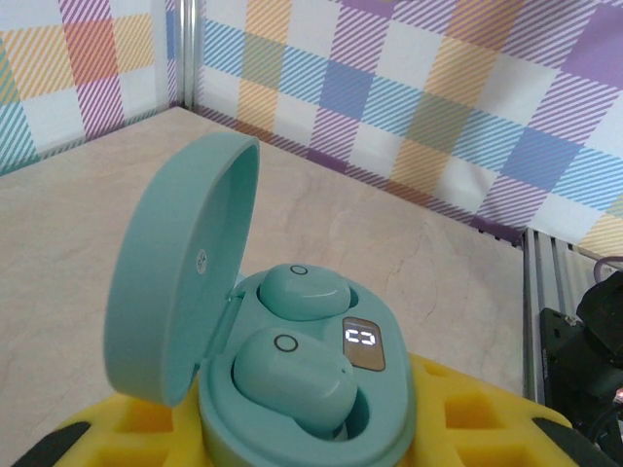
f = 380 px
Operator: If the arms must not cross, with one working from the image's left and the other from its right, which object goes to the left arm, the rounded teal lid or the seated earbud at pixel [299, 292]?
Robot: The rounded teal lid.
Operator: Seen from the camera, does reaching the rounded teal lid from its left put the hand between the seated earbud at pixel [299, 292] and the rounded teal lid?
Robot: No.
Operator: Assuming they are the same real size, which would fill more of this camera's frame, the seated earbud at pixel [299, 292] or the rounded teal lid?
Robot: The rounded teal lid.
Operator: Which of the seated earbud at pixel [299, 292] or the rounded teal lid could a straight wire from the camera reach only using the longer length?
Robot: The seated earbud.
